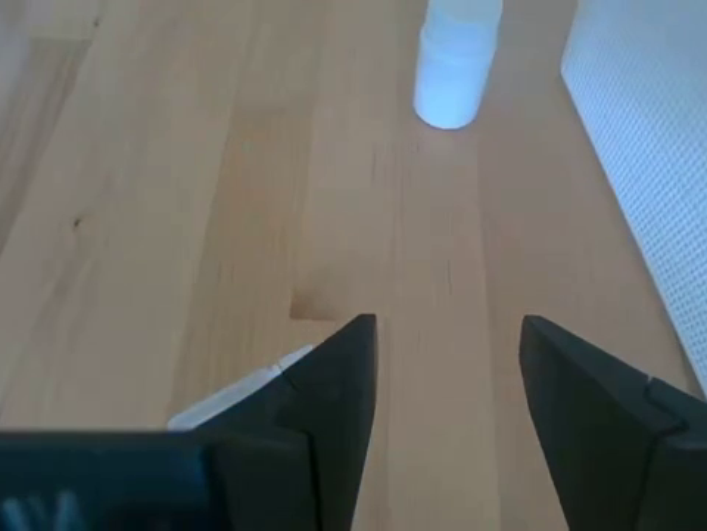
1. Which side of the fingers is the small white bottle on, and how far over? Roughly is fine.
right by 14 mm
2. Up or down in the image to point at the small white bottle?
up
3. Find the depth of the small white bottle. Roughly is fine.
221 mm
